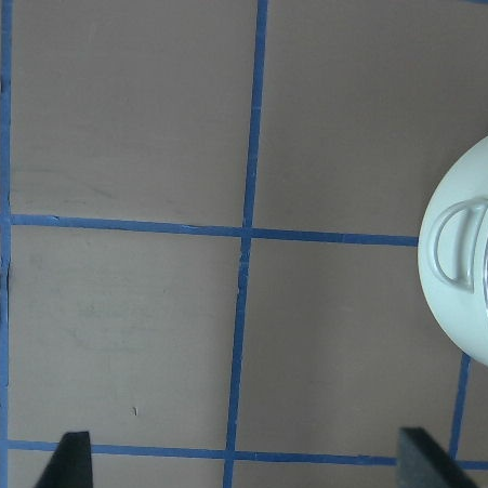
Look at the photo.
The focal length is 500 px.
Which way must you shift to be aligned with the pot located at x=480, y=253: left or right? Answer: Right.
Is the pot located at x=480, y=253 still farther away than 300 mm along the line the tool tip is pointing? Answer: No.
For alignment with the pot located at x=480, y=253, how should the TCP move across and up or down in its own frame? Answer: Right by 203 mm, up by 40 mm.
